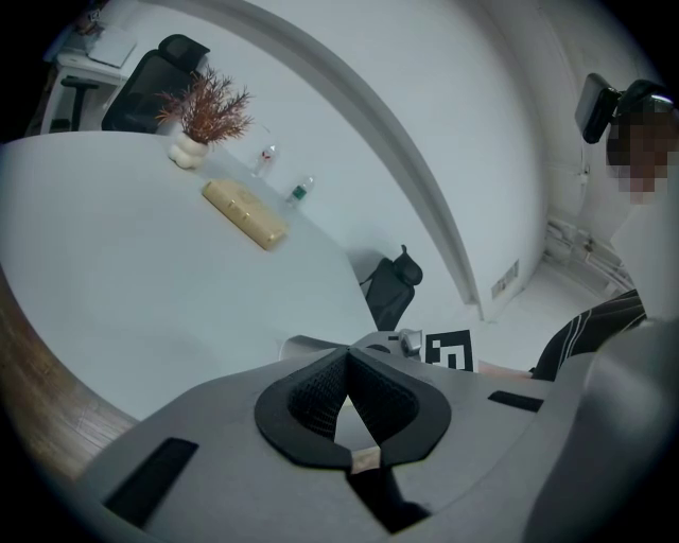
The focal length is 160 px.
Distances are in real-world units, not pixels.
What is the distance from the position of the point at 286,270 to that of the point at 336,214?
0.674m

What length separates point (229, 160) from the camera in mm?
571

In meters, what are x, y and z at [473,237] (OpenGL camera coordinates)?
(1.033, 0.264, -1.048)

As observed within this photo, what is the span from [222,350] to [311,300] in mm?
232

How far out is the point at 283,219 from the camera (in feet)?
1.993

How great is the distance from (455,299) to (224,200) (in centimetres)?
215.4

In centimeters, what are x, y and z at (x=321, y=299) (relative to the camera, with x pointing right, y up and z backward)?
(-5.4, -7.6, -41.0)

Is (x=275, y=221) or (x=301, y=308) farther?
(x=275, y=221)

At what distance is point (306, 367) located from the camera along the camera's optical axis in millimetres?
82

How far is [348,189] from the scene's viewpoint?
0.880 metres

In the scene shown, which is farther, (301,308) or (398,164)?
(398,164)

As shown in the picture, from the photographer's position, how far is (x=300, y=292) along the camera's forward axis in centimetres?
35.8

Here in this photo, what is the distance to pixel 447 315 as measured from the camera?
1.783m

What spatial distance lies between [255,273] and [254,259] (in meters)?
0.041

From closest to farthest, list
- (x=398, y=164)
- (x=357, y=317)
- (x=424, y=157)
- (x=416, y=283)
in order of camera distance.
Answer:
(x=357, y=317), (x=424, y=157), (x=398, y=164), (x=416, y=283)

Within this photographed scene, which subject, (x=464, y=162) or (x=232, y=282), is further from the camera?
(x=464, y=162)

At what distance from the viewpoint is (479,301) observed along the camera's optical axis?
1.616 meters

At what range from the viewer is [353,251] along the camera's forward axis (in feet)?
3.603

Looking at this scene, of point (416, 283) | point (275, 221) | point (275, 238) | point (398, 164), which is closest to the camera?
point (275, 238)

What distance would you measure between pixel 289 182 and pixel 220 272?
2.525 ft

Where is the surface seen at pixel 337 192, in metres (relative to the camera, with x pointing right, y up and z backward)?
(-0.028, 0.455, -0.880)

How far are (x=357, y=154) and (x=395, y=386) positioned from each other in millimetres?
1012

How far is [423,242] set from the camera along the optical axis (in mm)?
1162
